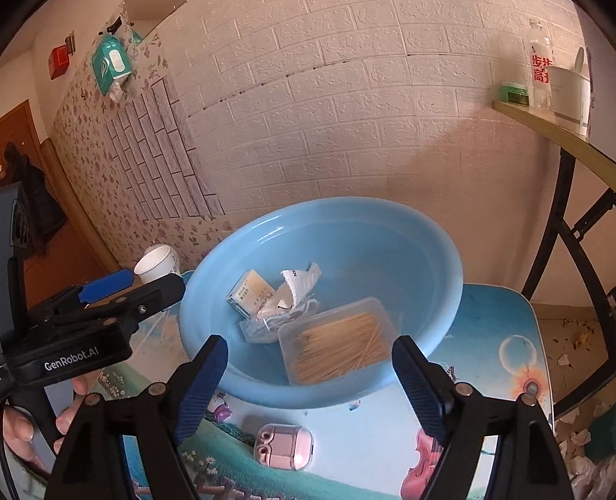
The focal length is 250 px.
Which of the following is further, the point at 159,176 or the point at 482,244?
the point at 159,176

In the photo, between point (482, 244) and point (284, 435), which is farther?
point (482, 244)

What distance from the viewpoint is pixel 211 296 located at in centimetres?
24.5

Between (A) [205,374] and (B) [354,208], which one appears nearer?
(A) [205,374]

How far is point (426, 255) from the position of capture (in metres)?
0.220

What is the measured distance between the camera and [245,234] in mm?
304

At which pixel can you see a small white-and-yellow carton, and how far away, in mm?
[251, 296], 267 mm

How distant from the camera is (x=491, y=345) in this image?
7.66 inches

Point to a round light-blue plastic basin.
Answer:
(322, 300)

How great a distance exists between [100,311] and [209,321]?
0.431 ft

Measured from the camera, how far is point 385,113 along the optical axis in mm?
520

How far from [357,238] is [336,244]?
0.029 m

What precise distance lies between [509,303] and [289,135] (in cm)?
63.8

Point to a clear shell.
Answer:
(284,446)

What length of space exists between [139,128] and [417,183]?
1.062 meters

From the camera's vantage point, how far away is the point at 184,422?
0.192ft

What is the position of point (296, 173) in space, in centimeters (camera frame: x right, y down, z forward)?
(-3.5, -22.7, 72.0)

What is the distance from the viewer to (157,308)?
12.7cm

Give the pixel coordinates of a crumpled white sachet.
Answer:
[296, 285]

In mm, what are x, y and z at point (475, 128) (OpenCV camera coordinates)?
(393, -299, 446)

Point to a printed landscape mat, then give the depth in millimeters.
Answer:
[490,357], 185 millimeters

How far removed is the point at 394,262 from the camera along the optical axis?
272mm
